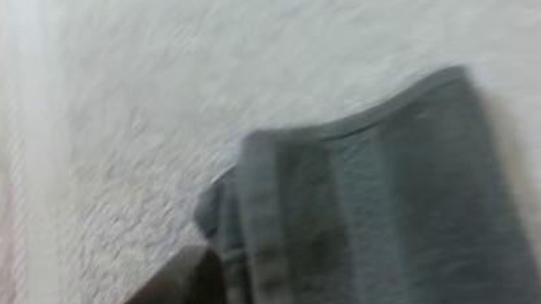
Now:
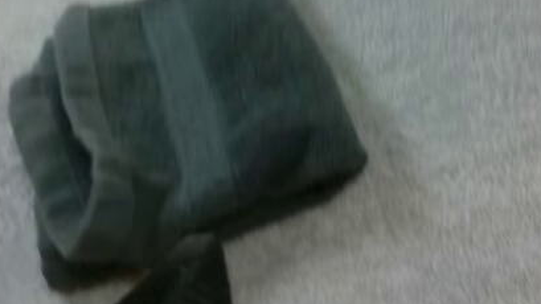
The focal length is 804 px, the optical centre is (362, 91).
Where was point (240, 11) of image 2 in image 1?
[451, 193]
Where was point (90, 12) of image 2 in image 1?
[276, 146]
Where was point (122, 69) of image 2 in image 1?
[313, 241]
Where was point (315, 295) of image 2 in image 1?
out of view
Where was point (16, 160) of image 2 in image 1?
out of view
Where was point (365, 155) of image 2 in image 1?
out of view
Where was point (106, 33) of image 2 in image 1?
[293, 181]
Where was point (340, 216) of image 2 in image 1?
out of view
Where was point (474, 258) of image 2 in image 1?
out of view
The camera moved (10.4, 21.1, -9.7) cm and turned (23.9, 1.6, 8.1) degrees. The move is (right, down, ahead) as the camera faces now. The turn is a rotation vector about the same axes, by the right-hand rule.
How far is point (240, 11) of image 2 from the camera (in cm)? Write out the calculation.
In image 1: (451, 193)
Lens distortion: small
Without the rotation = (451, 193) rotated by (-23.9, -1.6, -8.1) degrees = (482, 559)
Disparity in y = 559 − 11 = 548 px
Pixels from centre = 559 − 91 = 468 px
Depth = (focal length × move down − pixels from centre × move ahead) / disparity = (804 × 21.1 − 468 × (-9.7)) / 548 = (16964.4 − (-4539.6)) / 548 = 21504 / 548 = 39.2 cm
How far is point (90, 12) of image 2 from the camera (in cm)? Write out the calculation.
In image 1: (276, 146)
Lens distortion: small
Without the rotation = (276, 146) rotated by (-23.9, -1.6, -8.1) degrees = (276, 531)
Disparity in y = 531 − 12 = 519 px
Pixels from centre = 531 − 91 = 440 px
Depth = (focal length × move down − pixels from centre × move ahead) / disparity = (804 × 21.1 − 440 × (-9.7)) / 519 = (16964.4 − (-4268)) / 519 = 21232.4 / 519 = 40.9 cm
